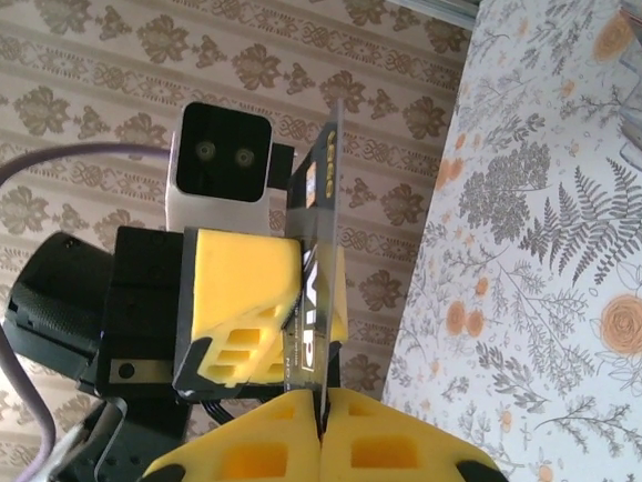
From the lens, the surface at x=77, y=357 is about 9 in away.
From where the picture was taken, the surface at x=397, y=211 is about 27 in away.
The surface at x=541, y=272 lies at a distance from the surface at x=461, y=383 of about 6 in.
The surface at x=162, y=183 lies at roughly 25 in from the camera.
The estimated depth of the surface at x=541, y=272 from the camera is 15 in.
